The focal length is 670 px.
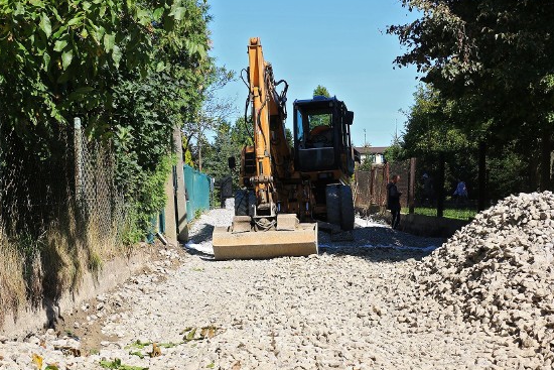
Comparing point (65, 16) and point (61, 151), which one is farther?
point (61, 151)

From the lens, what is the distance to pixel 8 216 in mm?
6464

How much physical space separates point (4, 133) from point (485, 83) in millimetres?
10546

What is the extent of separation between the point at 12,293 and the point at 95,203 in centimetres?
327

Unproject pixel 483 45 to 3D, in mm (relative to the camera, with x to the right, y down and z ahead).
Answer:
(4257, -2858, 13726)

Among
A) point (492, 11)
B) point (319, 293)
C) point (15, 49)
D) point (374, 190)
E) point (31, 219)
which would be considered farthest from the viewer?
point (374, 190)

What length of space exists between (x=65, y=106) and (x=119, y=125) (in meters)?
3.74

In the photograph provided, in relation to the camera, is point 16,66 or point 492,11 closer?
point 16,66

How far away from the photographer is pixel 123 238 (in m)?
10.6

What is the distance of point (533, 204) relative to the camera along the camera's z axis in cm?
895

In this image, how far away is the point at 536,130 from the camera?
1546cm

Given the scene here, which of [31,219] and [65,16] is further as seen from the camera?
[31,219]

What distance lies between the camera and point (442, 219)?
57.8 feet

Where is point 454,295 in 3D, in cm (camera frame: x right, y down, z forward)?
(198, 124, 743)

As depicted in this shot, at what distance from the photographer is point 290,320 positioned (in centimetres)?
692

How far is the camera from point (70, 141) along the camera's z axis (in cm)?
854

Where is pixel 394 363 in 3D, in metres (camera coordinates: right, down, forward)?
(0.96, 1.45, 5.43)

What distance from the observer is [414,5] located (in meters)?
14.2

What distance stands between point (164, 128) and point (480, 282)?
638 centimetres

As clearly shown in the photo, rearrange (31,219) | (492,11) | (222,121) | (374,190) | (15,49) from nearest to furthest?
(15,49), (31,219), (492,11), (374,190), (222,121)

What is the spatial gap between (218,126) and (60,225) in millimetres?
31068

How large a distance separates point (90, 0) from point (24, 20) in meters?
0.59

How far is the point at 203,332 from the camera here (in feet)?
22.3
